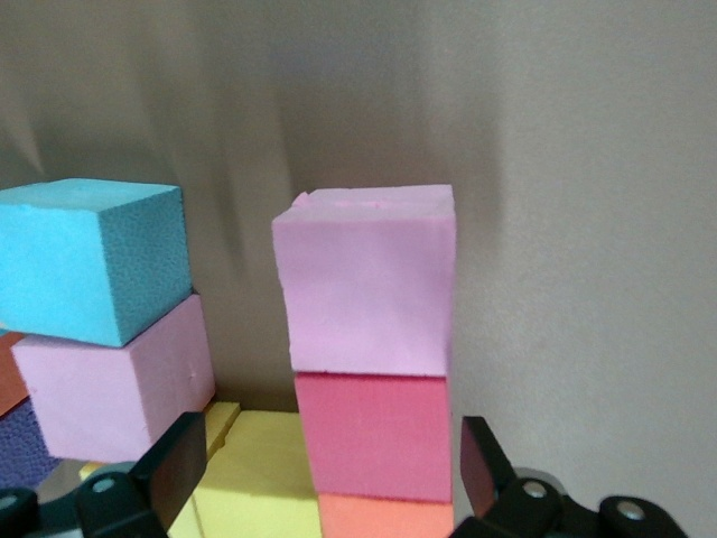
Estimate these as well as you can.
the pink cube at (376, 430) measured width: 5.7 centimeters
depth of the pink block at (105, 402): 19.6 centimeters
the light blue block at (95, 260) range from camera: 16.9 centimeters
line length the light blue block at (95, 260) to the orange block at (347, 516): 15.0 centimeters
